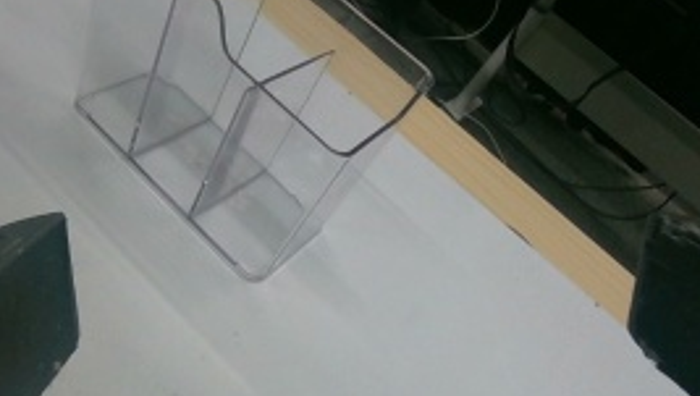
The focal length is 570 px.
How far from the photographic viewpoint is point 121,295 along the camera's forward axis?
0.714ft

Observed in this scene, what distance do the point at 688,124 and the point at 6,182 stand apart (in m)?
1.607

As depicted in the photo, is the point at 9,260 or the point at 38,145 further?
the point at 38,145

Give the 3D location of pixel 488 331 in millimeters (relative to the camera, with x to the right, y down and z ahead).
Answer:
(71, 69, 302)

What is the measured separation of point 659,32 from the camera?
65.45 inches

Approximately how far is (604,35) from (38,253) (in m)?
1.848

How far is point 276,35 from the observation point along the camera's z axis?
0.253 m

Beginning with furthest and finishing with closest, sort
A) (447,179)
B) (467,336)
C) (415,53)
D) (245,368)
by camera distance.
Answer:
(415,53), (447,179), (467,336), (245,368)

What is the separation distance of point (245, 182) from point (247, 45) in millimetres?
76

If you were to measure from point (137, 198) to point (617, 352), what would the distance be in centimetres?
27.8

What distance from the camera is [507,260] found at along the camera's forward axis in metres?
0.346

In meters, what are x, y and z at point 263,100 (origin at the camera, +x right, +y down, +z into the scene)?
(-0.031, -0.034, 0.197)

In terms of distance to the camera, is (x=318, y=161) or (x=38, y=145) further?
(x=38, y=145)

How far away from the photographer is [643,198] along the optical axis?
196.7 cm

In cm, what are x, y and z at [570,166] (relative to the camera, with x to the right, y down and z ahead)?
(70.5, -10.2, 191.4)

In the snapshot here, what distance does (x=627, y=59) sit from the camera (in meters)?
1.691

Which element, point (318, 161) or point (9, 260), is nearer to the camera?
point (9, 260)

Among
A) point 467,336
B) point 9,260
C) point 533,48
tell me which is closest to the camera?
point 9,260

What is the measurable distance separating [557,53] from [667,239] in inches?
63.28

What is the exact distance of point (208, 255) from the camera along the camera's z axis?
0.815ft

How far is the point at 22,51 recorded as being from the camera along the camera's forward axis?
0.269 metres

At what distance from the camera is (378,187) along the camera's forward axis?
1.093 ft

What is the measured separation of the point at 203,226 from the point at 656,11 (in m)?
1.724
